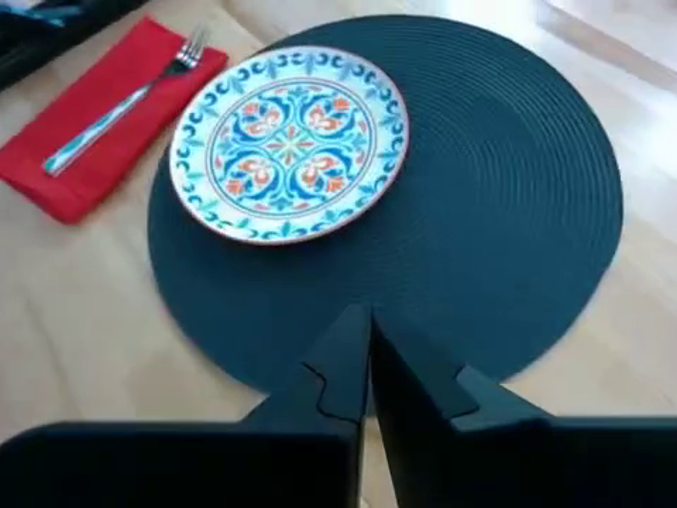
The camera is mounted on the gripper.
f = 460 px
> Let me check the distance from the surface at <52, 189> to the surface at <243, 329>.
22.7cm
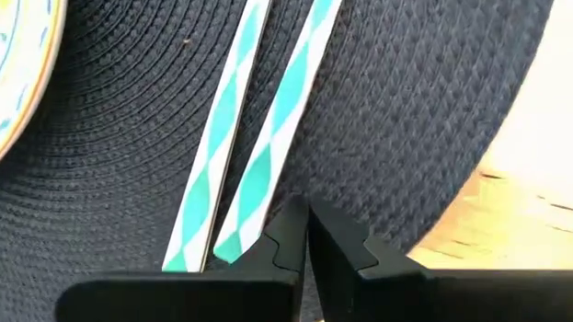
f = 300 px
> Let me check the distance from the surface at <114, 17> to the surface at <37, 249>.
11.1cm
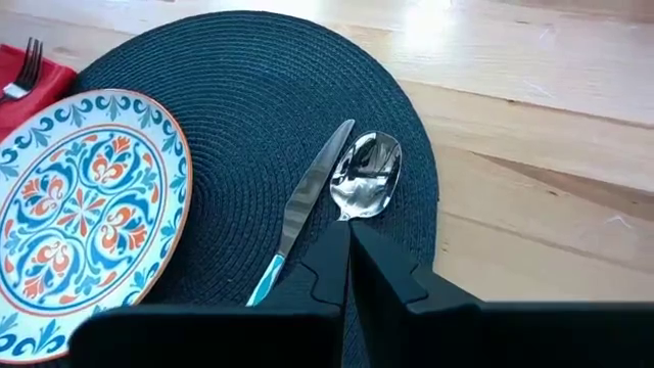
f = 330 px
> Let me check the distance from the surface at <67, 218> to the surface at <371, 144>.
23.6cm
